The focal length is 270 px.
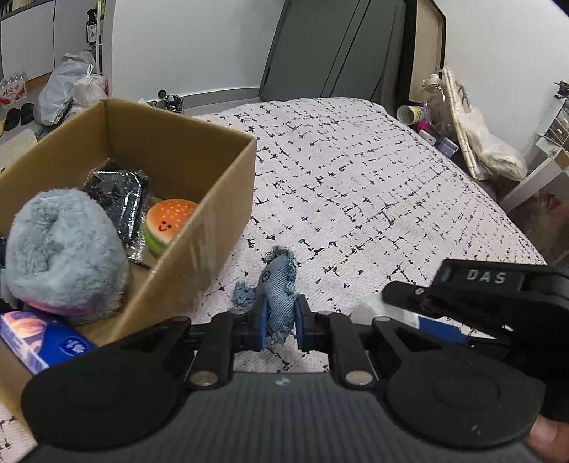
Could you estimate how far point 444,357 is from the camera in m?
0.06

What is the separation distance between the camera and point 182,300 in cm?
12.5

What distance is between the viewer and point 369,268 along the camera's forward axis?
237 mm

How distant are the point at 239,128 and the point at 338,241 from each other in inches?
8.15

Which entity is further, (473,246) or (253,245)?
(473,246)

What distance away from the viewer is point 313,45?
1.09m

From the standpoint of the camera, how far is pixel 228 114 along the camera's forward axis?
352mm

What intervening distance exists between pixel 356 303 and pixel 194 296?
13.7cm

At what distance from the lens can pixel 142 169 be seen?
0.21 meters

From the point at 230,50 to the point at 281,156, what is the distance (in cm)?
122.5

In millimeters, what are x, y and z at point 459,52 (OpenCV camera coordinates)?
(679, -705, 648)

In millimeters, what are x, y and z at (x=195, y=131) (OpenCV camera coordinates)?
(-61, -76, 171)

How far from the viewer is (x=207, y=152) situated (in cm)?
17.9

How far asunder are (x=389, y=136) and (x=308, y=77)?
3.239ft

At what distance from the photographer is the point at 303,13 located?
1019 mm

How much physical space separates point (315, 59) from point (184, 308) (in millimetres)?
1398

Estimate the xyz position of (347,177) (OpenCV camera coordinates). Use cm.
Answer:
(8.4, -7.6, 32.3)

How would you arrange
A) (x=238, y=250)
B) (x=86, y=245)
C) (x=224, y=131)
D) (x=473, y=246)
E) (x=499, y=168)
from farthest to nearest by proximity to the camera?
(x=499, y=168)
(x=473, y=246)
(x=238, y=250)
(x=224, y=131)
(x=86, y=245)

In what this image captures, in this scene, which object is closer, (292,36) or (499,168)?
(499,168)

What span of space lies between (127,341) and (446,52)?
119.4 centimetres

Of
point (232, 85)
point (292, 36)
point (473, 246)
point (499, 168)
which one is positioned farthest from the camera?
point (232, 85)

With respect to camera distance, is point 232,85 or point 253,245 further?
point 232,85

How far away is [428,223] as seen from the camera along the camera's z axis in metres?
0.32
